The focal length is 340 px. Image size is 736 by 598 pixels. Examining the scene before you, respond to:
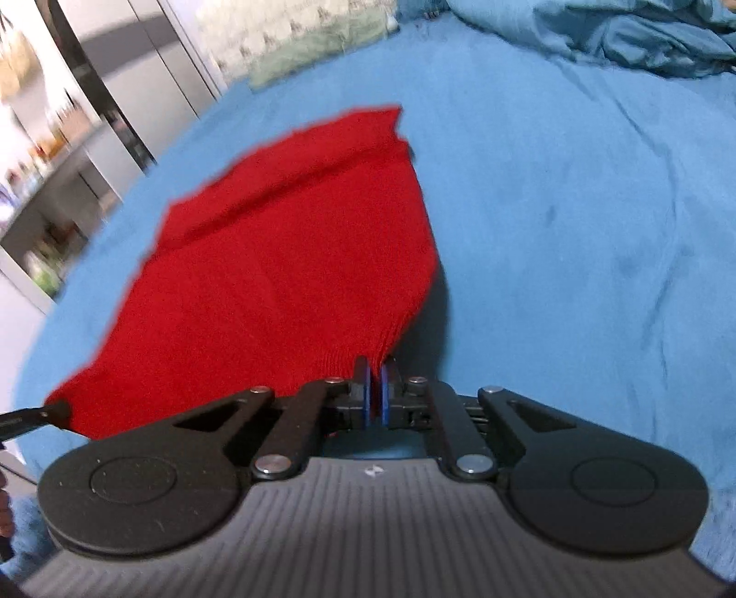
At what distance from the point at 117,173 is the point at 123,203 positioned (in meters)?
0.301

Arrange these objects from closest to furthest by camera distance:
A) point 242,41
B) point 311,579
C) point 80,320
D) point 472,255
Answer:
point 311,579 → point 472,255 → point 80,320 → point 242,41

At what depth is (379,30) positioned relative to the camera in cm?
102.5

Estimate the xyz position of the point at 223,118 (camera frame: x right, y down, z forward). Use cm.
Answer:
(-56.7, -66.3, 108.8)

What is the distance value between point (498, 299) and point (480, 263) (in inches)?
1.45

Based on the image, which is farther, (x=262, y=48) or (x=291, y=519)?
(x=262, y=48)

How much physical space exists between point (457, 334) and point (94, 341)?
51.0 centimetres

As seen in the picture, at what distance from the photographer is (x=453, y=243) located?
270 millimetres

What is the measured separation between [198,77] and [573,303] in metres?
2.137

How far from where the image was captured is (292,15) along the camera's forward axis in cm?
121.5

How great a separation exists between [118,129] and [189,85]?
0.640 meters

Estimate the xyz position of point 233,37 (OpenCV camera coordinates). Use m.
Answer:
(-0.723, -1.329, 1.296)

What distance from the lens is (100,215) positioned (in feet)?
3.678

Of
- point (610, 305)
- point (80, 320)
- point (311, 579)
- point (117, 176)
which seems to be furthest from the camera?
point (117, 176)

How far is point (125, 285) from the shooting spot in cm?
46.2

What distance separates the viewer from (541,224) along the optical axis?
0.825 ft

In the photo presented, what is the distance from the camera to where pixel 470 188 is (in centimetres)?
31.1

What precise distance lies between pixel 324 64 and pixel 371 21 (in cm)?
29.4

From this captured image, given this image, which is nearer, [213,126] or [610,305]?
[610,305]

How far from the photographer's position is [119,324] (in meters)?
0.371

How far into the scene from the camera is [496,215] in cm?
27.6

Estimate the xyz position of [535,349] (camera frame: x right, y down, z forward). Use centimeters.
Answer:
(9.8, 3.4, 18.9)

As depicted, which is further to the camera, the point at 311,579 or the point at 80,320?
the point at 80,320
